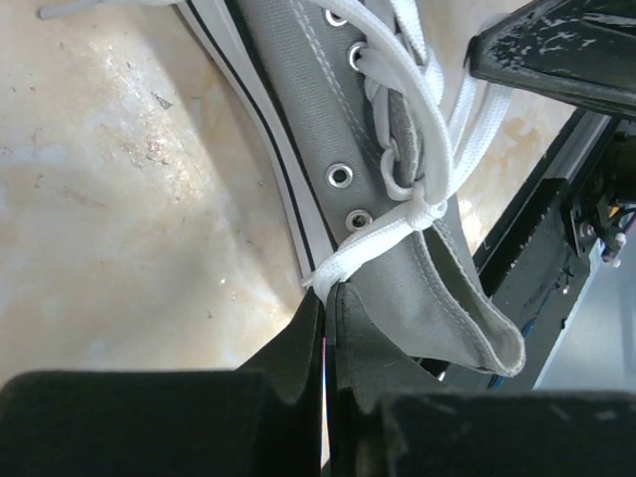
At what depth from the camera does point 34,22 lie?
0.410ft

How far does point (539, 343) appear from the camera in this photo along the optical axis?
374 millimetres

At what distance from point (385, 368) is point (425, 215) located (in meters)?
0.081

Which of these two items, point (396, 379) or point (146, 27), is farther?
point (146, 27)

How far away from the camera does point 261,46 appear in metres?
0.137

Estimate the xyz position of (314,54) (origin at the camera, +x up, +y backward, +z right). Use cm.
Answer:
(5.4, -13.8, -0.1)

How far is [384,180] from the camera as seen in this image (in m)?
0.155

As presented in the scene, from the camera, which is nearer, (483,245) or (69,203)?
(69,203)

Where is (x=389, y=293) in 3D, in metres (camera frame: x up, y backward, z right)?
(-0.020, -0.171, 0.026)

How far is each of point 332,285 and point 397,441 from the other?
0.109 meters

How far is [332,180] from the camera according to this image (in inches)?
6.02

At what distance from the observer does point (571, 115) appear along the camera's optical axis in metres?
0.370

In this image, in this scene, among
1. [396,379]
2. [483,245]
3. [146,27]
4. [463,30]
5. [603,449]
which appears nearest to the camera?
[603,449]

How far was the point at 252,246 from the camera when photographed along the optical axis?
182 millimetres

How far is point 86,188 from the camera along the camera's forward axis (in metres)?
0.140

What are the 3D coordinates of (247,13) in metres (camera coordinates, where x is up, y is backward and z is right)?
(0.064, -0.133, -0.020)

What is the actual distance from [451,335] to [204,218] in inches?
3.97

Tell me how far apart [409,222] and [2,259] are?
118 mm

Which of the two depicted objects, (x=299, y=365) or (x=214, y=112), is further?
(x=214, y=112)

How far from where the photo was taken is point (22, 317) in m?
0.133

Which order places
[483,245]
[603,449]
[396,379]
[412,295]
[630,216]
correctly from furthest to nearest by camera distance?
[630,216] → [483,245] → [412,295] → [396,379] → [603,449]

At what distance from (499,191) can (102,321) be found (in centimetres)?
25.4

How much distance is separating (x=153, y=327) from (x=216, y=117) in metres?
0.075
